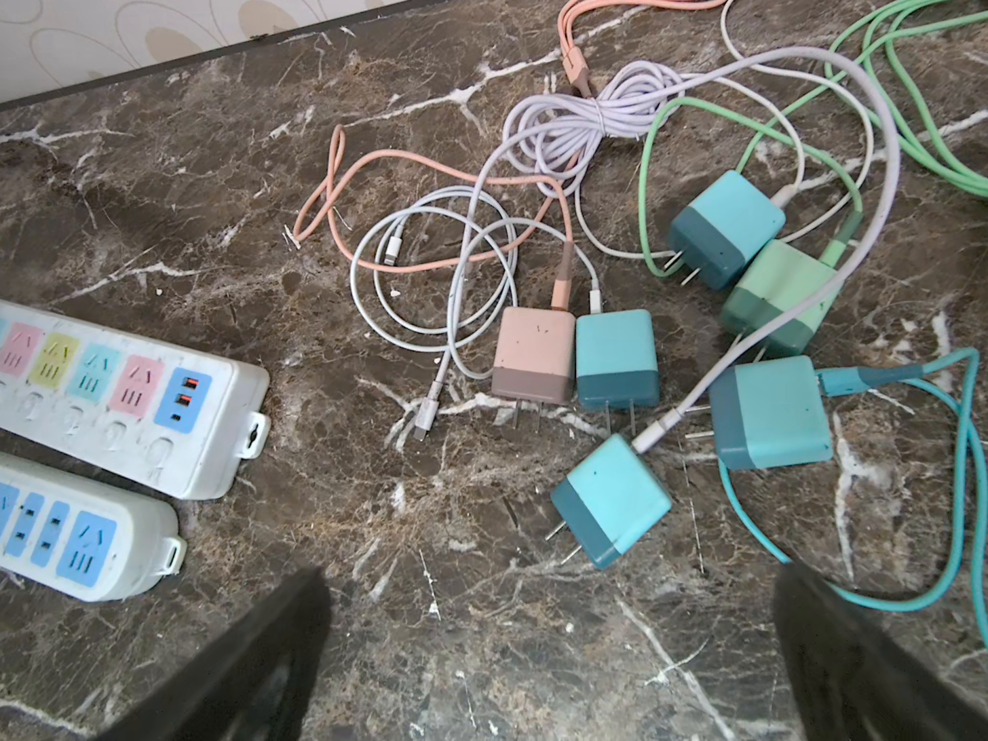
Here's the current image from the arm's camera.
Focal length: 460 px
How must the teal charger seen at (x=617, y=369) translate in the camera frame (left/right, up/down, forward/back) to arrive where the plug seen at (x=608, y=499) is? Use centimetres. A rough figure will do. 1cm to the left; 5cm down; 2cm back
Please say whether the multi-colour power strip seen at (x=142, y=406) appears left or right of the teal charger in the photo. left
Is the teal charger broader than 10cm? no
